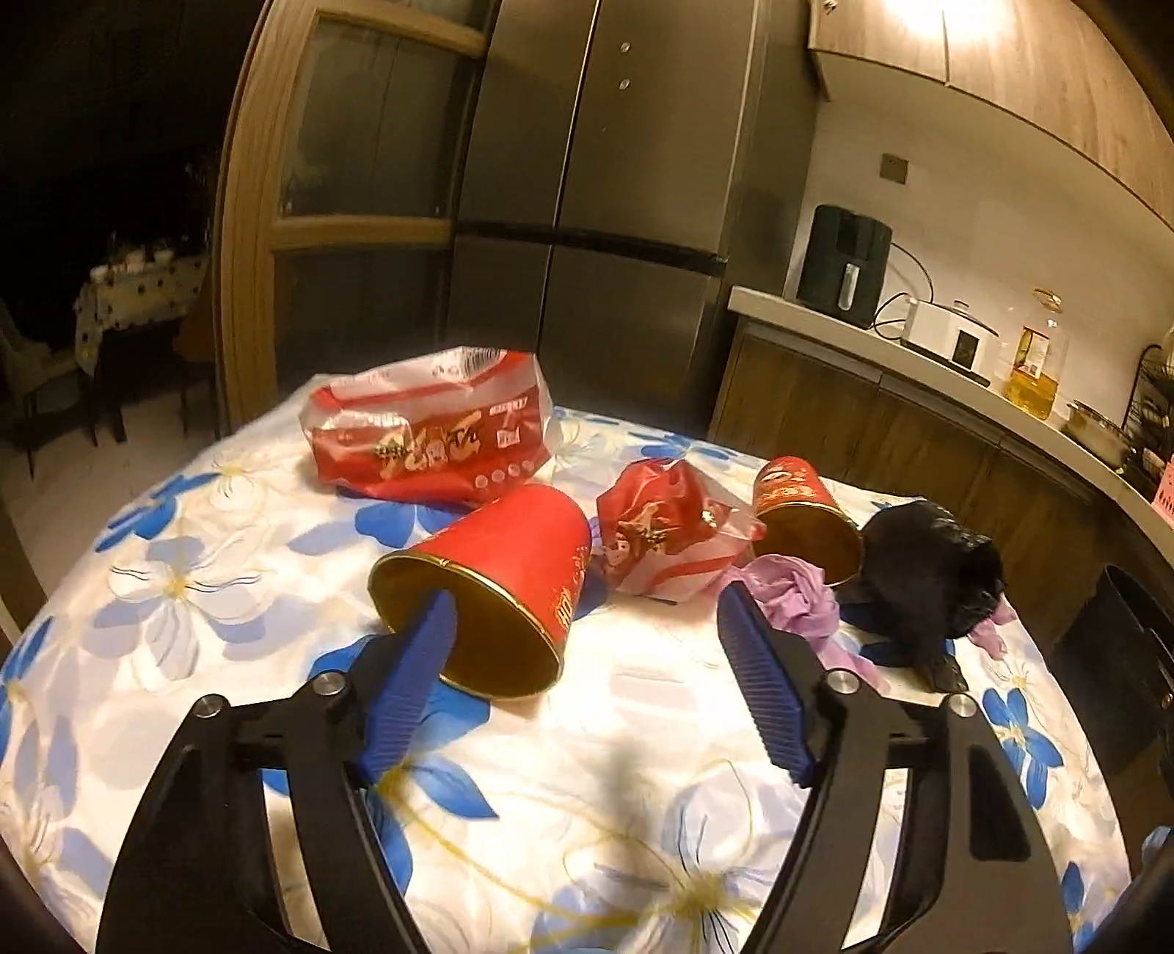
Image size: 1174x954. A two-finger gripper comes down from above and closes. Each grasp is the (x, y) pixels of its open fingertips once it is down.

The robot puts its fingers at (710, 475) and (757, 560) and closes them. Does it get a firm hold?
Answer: No

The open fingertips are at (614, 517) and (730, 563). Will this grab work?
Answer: No

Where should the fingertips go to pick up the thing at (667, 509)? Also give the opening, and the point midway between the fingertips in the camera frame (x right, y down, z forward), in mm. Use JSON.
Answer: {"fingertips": [[587, 505], [758, 575]], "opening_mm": 90, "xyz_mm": [42, 29, 211]}

